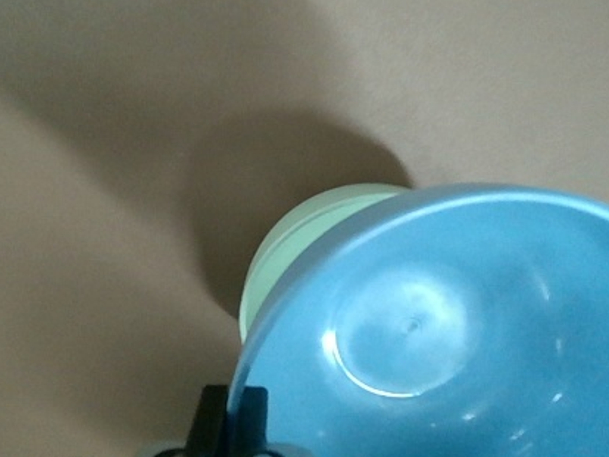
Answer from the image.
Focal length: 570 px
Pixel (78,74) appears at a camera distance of 26.2 cm.
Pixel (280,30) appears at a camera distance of 27.0 cm.
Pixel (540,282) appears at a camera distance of 18.3 cm.
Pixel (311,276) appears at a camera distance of 13.2 cm.
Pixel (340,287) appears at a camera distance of 18.9 cm.
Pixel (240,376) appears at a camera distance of 14.1 cm.
